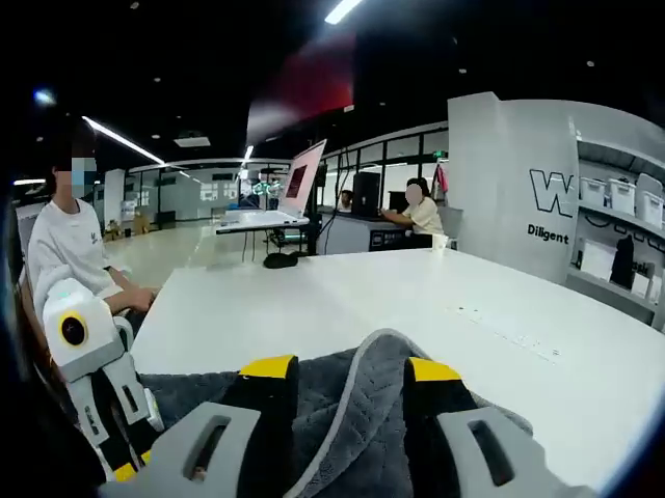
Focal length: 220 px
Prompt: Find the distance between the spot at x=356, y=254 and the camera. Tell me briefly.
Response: Around 0.80 m.

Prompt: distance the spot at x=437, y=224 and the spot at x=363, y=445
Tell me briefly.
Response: About 2.32 m.

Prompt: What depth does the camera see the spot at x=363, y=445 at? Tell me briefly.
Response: Its depth is about 0.13 m.

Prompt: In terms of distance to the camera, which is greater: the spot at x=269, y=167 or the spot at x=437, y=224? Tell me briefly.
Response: The spot at x=269, y=167, it's more distant.

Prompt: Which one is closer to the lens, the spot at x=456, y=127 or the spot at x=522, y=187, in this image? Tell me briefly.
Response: the spot at x=522, y=187

